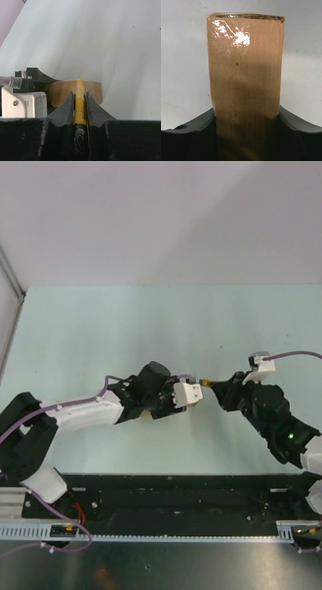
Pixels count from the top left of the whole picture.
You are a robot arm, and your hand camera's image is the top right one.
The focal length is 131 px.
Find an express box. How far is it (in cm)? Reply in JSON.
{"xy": [245, 60], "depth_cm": 9.1}
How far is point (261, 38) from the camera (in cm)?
8.8
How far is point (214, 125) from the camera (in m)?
0.073
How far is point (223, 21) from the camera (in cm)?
8.6
